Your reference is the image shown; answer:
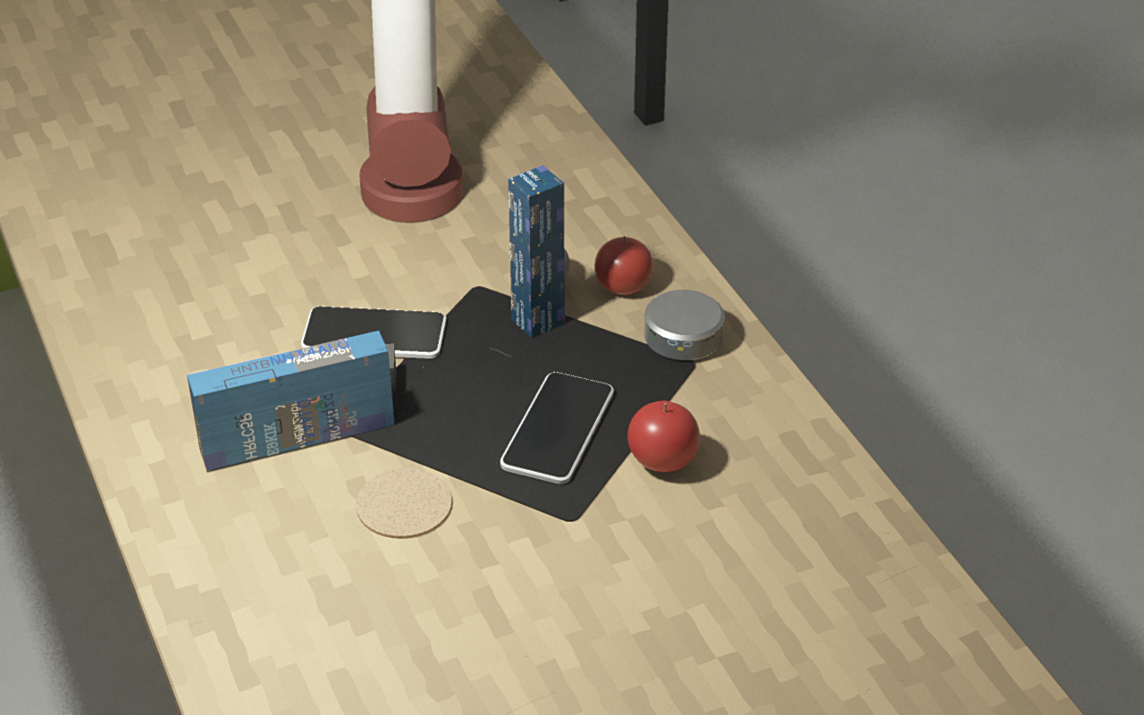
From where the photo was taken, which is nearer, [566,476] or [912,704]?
[912,704]

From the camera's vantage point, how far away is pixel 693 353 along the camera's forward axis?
6.644 feet

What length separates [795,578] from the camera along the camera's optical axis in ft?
5.911

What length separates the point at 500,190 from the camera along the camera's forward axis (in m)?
2.274

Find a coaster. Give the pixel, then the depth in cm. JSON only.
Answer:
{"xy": [403, 503], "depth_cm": 187.1}

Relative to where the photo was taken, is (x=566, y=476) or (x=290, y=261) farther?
(x=290, y=261)

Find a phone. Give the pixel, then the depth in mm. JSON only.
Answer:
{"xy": [557, 428], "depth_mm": 1943}

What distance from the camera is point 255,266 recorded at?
2163 mm

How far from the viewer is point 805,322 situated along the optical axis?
309.4 cm

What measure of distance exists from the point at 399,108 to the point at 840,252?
1.262 meters

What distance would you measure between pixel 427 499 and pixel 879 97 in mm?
1961

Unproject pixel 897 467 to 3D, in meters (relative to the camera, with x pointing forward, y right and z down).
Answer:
(2.837, 0.479, 0.162)

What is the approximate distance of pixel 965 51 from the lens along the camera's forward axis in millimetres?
3718

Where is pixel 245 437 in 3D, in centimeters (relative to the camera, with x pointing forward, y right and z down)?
(189.8, -32.2, 7.9)

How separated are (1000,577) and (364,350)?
1156 millimetres

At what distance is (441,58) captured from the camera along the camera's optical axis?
8.191 ft

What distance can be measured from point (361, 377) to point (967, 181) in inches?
69.62

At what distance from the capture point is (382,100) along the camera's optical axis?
215.7 cm

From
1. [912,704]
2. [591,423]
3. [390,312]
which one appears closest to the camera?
[912,704]
